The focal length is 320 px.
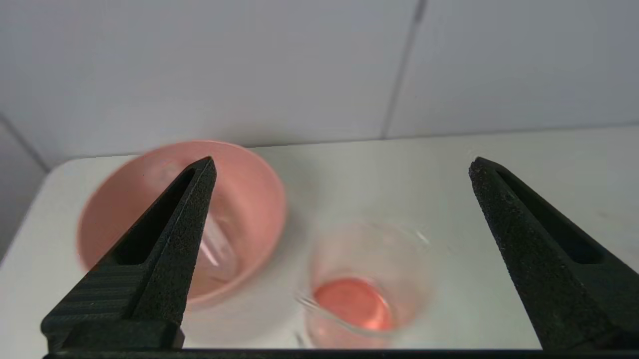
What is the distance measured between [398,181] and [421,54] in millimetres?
139

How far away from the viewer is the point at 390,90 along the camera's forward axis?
0.357 m

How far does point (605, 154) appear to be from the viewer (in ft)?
1.383

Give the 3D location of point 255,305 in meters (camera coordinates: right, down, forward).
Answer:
(-0.053, 0.111, 0.277)

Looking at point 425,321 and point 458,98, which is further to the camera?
point 458,98

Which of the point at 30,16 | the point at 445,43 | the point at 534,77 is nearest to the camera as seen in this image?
the point at 30,16

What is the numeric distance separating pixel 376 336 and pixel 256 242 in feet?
0.427

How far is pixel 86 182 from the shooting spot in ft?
1.153

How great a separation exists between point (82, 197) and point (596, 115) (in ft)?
2.148

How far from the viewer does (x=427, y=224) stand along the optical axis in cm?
33.9

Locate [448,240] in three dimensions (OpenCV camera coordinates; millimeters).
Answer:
(135, 65, 328)

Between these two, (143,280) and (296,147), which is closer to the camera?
(143,280)

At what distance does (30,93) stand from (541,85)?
545 millimetres

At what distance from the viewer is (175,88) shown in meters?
0.314

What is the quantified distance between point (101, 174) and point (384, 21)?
1.117 ft

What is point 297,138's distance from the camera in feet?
1.300

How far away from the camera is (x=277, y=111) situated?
0.357 m

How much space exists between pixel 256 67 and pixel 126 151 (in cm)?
18.8

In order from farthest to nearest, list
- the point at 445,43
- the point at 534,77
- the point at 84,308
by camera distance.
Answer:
the point at 534,77, the point at 445,43, the point at 84,308

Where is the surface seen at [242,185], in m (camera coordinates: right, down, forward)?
(-0.070, 0.008, 0.306)

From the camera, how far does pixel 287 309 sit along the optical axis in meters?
0.276

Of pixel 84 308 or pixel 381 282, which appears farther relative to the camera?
pixel 381 282

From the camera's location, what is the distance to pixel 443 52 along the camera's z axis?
1.075ft
